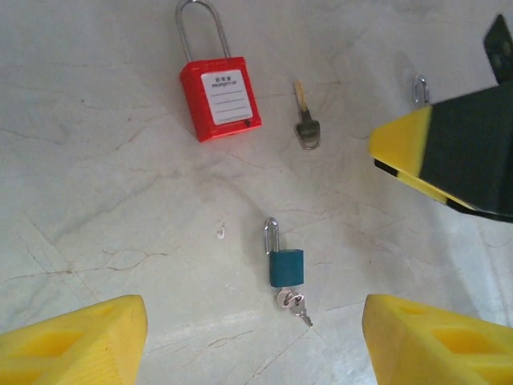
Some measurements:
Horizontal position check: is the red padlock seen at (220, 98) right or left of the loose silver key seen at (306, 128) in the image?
left
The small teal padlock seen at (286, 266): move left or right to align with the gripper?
left
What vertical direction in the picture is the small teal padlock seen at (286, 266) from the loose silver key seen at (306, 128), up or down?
down
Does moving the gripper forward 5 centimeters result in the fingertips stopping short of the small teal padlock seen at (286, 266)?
Yes
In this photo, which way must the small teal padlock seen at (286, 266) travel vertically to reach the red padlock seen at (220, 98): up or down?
up
